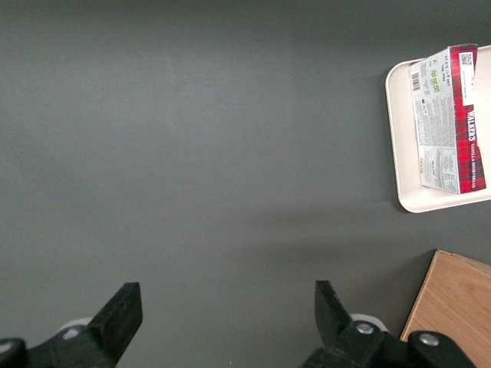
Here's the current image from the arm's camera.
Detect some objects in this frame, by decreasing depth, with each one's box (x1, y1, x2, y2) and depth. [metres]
- beige plastic tray: [386, 45, 491, 212], 0.541 m
- brown wooden box: [401, 251, 491, 368], 0.483 m
- red shortbread box: [409, 44, 486, 194], 0.447 m

